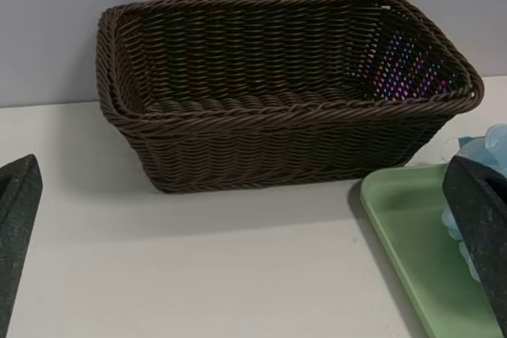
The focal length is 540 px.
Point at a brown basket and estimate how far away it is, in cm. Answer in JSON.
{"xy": [271, 90], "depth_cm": 57.6}
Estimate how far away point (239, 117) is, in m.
0.382
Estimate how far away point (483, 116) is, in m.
0.553
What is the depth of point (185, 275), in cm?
40.3
